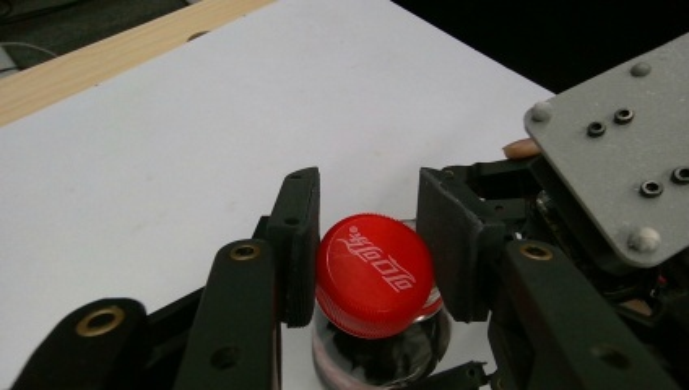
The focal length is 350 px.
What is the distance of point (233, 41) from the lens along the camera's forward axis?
1.409ft

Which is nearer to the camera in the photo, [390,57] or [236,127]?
[236,127]

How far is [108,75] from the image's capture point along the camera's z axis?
38.7cm

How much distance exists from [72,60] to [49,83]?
0.131 feet

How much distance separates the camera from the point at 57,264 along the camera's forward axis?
26.8 centimetres

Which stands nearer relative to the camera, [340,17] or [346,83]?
[346,83]

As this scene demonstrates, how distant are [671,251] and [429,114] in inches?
13.10

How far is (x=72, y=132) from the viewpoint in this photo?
334 millimetres

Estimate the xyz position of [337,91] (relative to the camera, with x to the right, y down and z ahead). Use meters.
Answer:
(-0.007, -0.117, 0.404)

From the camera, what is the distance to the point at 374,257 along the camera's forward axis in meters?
0.081

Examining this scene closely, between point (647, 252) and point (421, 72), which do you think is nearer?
point (647, 252)

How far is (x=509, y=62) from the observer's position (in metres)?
0.604

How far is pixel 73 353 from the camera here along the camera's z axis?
50mm

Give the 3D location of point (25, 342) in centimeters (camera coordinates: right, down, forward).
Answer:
(-21.7, 10.1, 23.9)

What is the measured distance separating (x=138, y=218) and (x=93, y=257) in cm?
4.3

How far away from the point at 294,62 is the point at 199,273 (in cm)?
27.0

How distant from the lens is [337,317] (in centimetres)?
7.7

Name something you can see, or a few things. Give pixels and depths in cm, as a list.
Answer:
- red cap [374, 272]: 7.9 cm
